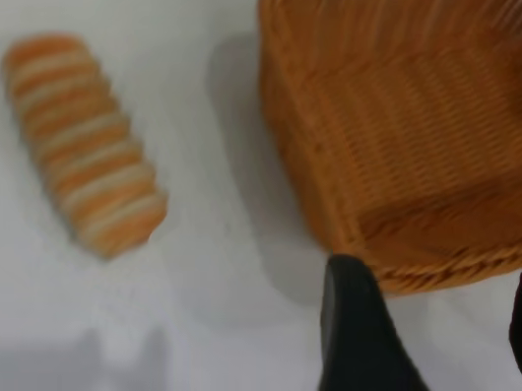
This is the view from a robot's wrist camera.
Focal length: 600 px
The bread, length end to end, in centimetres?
~14.1 centimetres
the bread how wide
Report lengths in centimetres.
~6.1 centimetres
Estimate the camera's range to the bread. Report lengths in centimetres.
~34.7 centimetres
